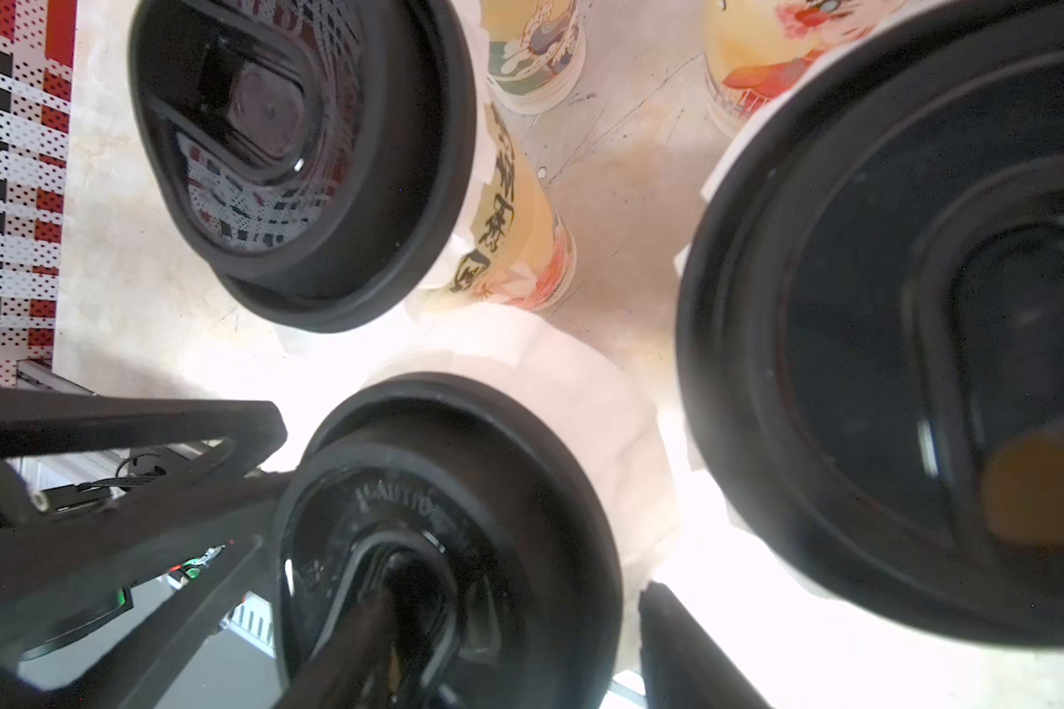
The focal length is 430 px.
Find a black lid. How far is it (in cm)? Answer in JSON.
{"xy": [305, 108], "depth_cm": 8.9}
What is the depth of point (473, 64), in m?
0.096
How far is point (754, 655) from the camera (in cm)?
23.9
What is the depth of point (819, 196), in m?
0.061
